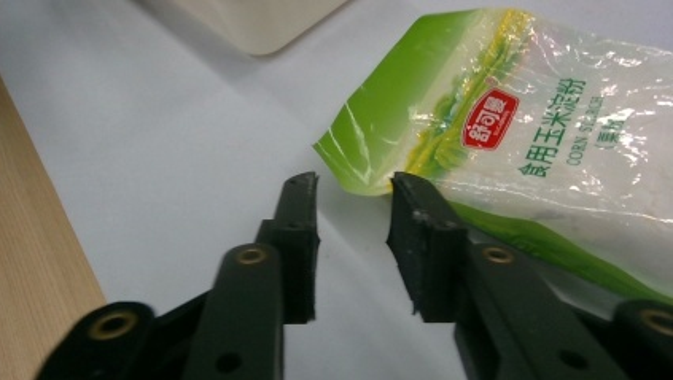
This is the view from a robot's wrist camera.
farther one between the surface at <276, 166> and the surface at <346, 279>: the surface at <276, 166>
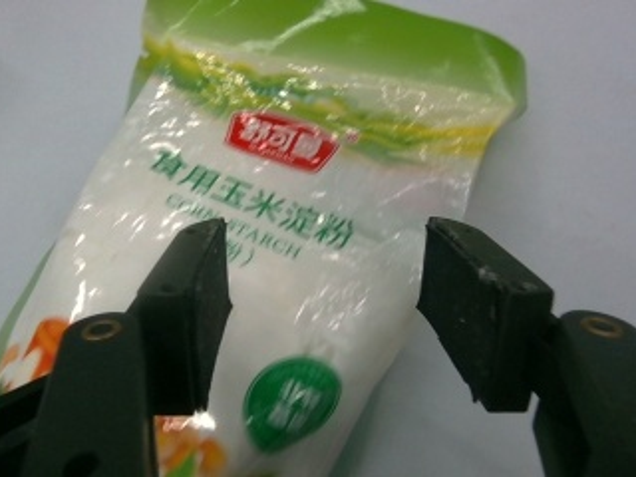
farther one between the surface at <601, 269> and the surface at <78, 130>: the surface at <78, 130>
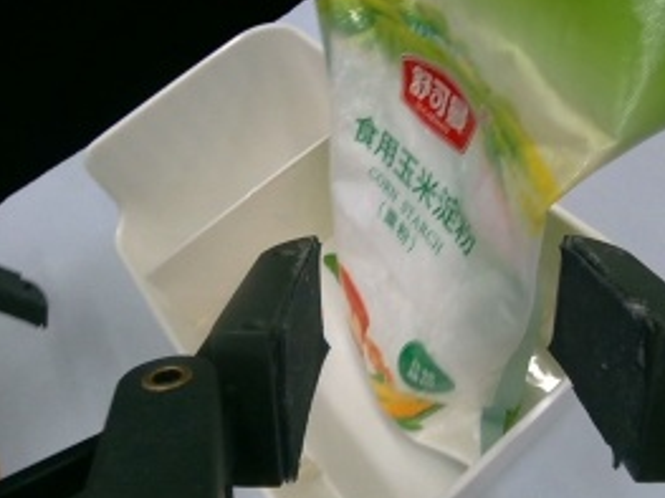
farther one between the surface at <170, 385> and the surface at <567, 486>: the surface at <567, 486>
